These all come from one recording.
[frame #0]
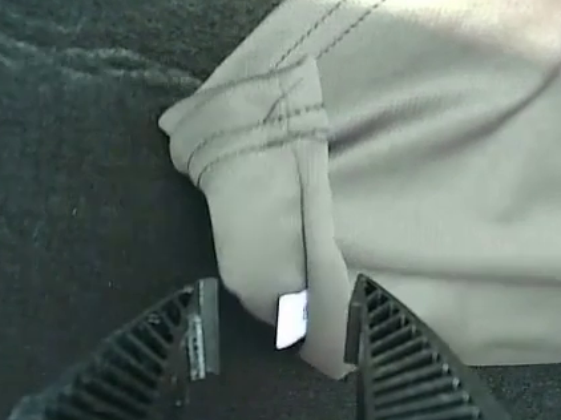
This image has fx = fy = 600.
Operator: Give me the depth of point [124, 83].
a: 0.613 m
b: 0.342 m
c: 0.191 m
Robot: c
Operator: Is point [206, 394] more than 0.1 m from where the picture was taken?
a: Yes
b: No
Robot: a
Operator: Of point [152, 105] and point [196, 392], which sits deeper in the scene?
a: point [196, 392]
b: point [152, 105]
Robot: a
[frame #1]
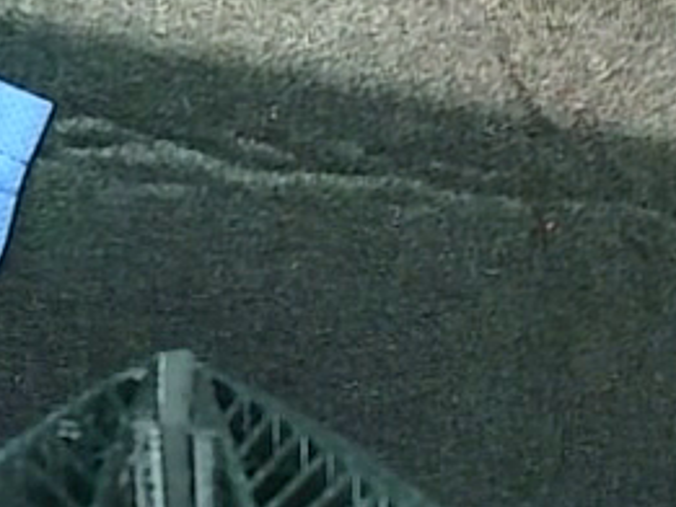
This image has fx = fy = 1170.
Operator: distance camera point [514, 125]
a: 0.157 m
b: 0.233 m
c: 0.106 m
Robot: b
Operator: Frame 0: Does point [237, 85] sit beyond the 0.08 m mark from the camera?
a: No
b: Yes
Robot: b
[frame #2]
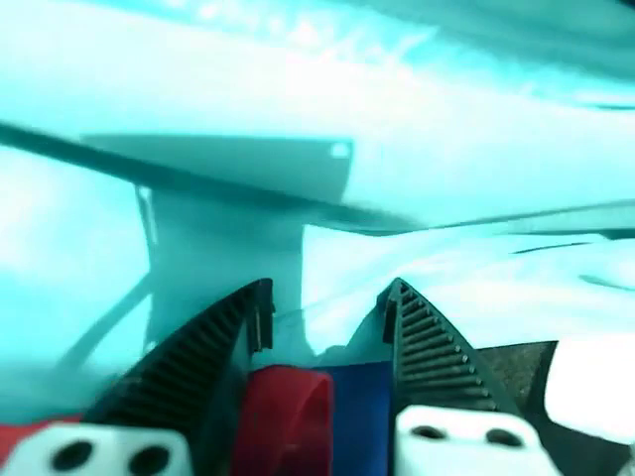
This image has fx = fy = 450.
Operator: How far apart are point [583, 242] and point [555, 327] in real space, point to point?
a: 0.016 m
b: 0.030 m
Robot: b
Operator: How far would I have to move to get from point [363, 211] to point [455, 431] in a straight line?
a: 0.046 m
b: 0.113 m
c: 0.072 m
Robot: c
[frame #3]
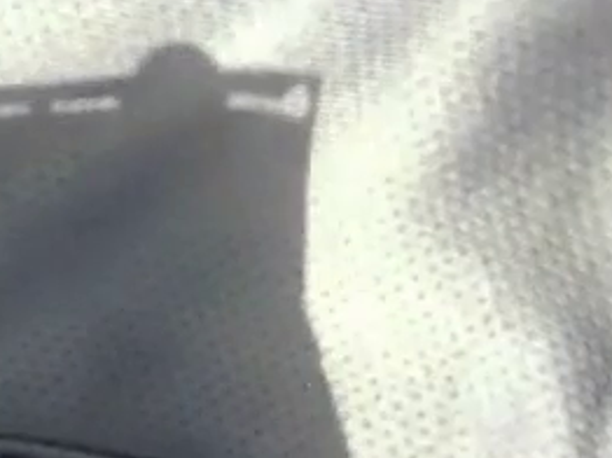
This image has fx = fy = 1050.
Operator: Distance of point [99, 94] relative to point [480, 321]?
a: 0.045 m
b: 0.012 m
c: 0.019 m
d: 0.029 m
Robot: a
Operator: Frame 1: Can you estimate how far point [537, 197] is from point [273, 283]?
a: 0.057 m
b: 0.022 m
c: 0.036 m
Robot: a
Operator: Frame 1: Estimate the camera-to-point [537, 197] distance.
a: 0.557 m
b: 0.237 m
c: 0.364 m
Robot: b
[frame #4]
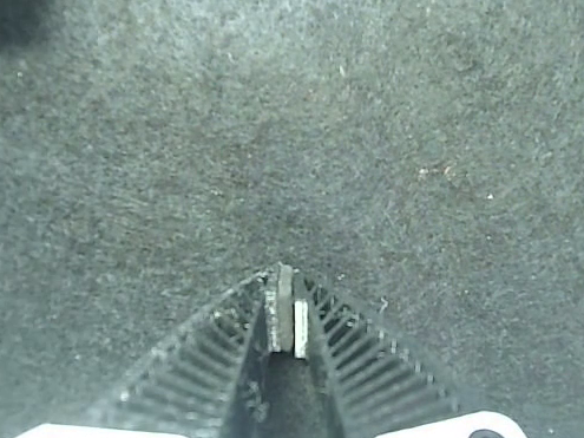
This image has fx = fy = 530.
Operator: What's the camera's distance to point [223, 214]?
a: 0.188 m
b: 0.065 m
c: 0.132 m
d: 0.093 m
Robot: c
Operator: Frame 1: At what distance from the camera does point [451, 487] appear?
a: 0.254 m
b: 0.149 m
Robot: a
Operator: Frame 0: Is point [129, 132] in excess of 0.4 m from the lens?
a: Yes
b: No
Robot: b
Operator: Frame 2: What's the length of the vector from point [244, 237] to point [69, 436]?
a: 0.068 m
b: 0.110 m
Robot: a
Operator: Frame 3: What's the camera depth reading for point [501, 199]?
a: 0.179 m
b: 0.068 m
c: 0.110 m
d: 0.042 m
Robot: c
